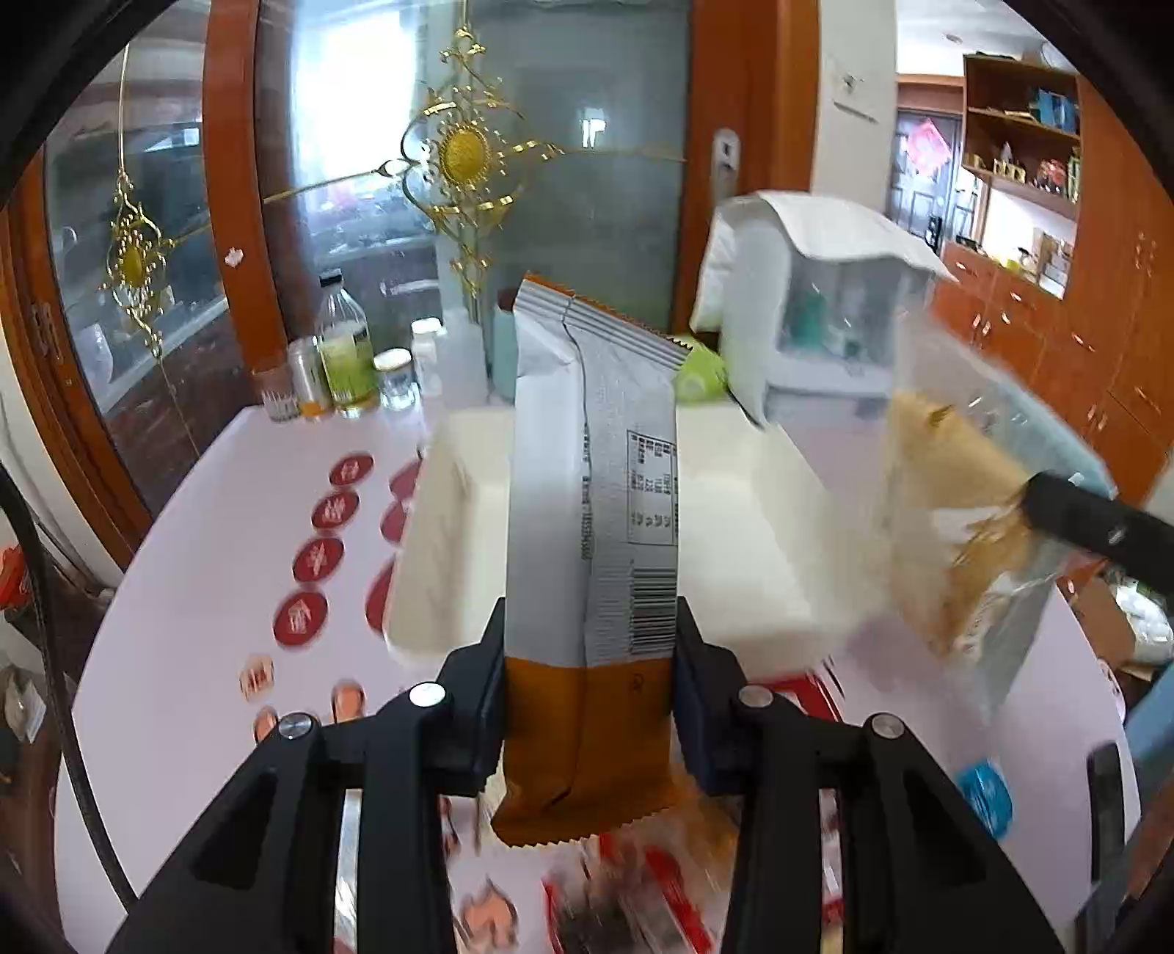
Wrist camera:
Seen from the camera, the orange-ended packet located at [593, 481] lies at a depth of 4in.
